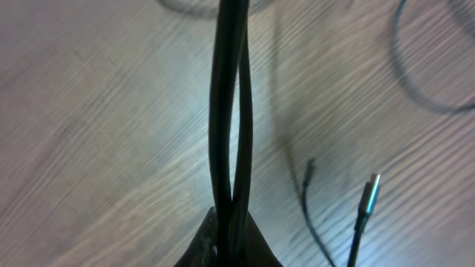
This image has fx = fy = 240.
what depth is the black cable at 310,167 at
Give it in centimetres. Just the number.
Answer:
27.6
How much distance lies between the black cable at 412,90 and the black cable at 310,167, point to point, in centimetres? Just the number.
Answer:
13.8
